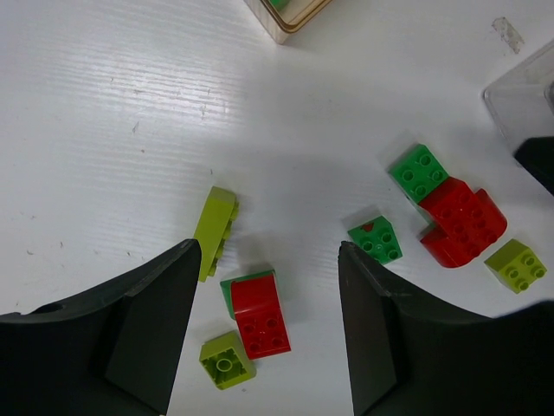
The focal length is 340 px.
From the wrist camera's view, which side of the bright green brick at (418, 172) faces away from the gripper: left or right?
A. left
B. right
-> B. right
Keeping the bright green brick at (418, 172) visible while masking the green lego at (516, 266), from which side of the image should a card slide in: right or left?
A. right
B. left
-> A. right
If the green lego at (516, 266) slid sideways at a constant speed, which way, left or right, would get it out of the photo sooner?
A. left
B. right
-> B. right
